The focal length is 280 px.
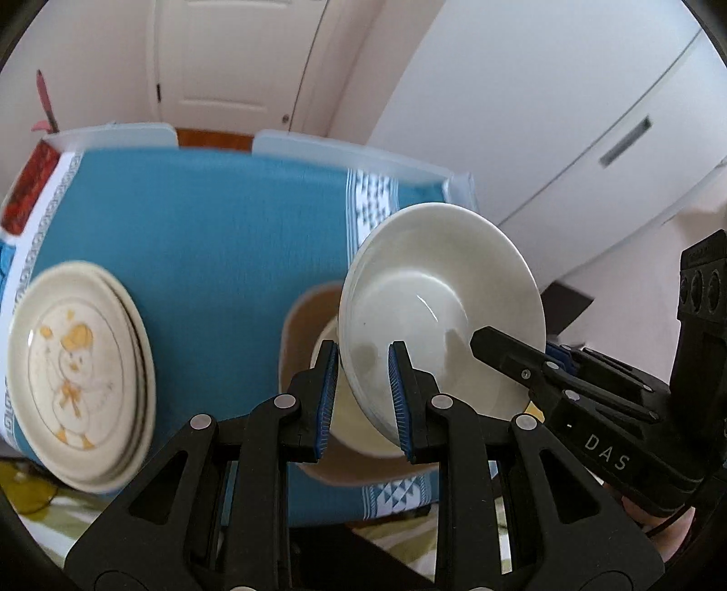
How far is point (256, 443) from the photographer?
6.2 centimetres

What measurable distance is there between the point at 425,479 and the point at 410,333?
0.570 feet

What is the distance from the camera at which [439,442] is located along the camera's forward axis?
6.8cm

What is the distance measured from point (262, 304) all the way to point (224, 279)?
0.148 feet

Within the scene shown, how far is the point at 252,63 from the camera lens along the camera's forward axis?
2.562ft

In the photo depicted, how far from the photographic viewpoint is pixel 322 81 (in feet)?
2.908

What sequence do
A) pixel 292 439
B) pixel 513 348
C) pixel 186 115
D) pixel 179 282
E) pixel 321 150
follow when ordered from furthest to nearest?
pixel 186 115
pixel 321 150
pixel 179 282
pixel 513 348
pixel 292 439

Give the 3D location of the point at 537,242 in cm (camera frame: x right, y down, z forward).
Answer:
(44.8, -13.0, 60.5)

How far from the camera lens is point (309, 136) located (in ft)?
3.690

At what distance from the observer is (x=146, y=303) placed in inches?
7.78

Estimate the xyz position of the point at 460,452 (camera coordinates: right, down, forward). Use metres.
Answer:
(0.024, 0.040, 0.058)

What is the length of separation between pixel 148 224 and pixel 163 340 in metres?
0.130

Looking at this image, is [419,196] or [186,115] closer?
[419,196]

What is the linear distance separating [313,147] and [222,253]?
175mm

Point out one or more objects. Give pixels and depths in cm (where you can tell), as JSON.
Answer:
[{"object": "brown-rimmed plate", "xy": [300, 328]}, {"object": "blue tablecloth", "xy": [218, 246], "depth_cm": 25.1}, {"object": "red packet", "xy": [30, 191]}, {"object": "cartoon duck", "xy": [77, 373]}, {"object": "white bowl", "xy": [436, 300], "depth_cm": 17.3}]

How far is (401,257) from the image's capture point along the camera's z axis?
16.2cm

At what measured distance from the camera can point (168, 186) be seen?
0.817ft

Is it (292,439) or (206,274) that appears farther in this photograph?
(206,274)
